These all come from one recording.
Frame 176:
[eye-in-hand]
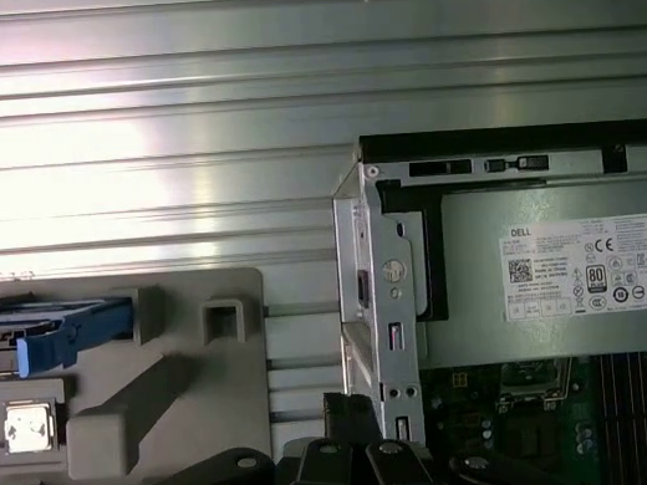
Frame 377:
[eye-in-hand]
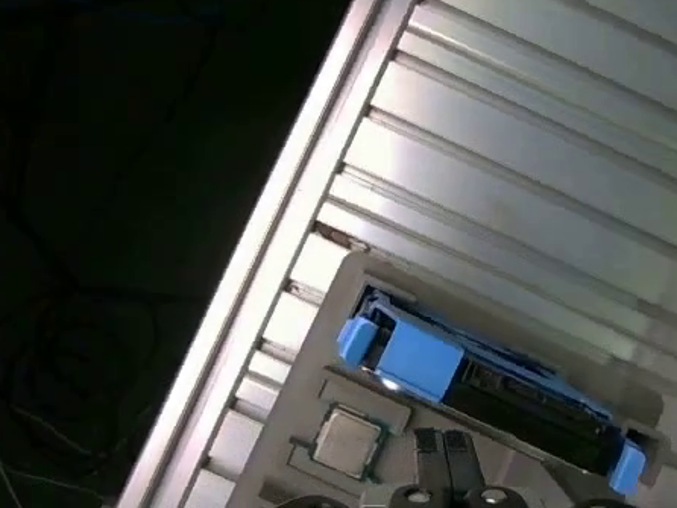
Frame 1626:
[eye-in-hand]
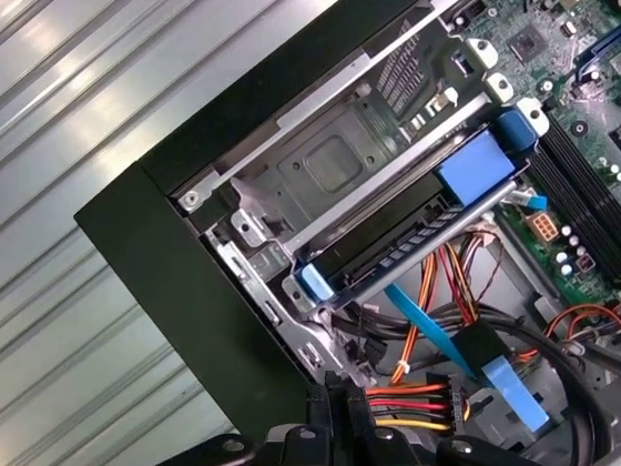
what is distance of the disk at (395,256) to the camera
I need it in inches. 7.7 inches
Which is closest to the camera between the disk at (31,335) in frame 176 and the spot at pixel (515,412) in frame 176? The disk at (31,335) in frame 176
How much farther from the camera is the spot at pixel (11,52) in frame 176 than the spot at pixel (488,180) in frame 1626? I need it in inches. 7.1 inches
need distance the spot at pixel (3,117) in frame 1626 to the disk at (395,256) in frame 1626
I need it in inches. 13.4 inches
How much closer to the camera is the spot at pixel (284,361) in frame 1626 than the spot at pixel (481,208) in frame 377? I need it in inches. 7.7 inches
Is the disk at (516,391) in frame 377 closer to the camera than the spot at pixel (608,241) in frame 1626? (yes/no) Yes
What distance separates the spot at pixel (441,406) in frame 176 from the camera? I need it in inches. 14.1 inches
